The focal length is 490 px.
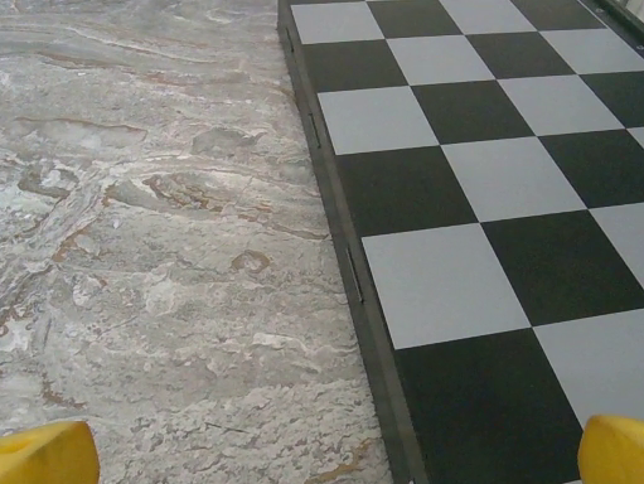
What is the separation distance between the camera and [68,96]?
267 mm

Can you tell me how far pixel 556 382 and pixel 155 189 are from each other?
0.18 metres

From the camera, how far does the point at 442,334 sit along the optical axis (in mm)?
133

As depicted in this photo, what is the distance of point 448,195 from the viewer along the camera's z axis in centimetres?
16.8

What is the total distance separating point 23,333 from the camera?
0.573 ft

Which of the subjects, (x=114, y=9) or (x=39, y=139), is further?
(x=114, y=9)

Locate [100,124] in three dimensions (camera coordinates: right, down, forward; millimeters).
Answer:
(-112, -60, 253)

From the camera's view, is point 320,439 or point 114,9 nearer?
point 320,439

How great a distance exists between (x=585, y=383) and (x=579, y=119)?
0.12m

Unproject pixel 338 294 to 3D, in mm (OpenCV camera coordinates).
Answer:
(6, 20, 189)

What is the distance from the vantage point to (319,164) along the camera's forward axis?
217mm

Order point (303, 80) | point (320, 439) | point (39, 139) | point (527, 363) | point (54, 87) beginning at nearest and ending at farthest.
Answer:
point (527, 363) → point (320, 439) → point (303, 80) → point (39, 139) → point (54, 87)

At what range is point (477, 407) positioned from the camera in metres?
0.12

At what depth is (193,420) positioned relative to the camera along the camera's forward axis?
0.16 metres

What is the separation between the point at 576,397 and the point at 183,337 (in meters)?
0.13

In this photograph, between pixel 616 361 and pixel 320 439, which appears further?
pixel 320 439

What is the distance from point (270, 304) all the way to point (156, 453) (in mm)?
63

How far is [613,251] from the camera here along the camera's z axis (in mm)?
153

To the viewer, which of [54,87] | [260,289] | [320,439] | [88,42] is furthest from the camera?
[88,42]

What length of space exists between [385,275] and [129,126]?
172 millimetres

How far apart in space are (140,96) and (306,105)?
107 millimetres

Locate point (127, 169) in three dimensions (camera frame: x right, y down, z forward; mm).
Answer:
(-90, -34, 231)

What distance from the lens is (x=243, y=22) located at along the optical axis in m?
0.33
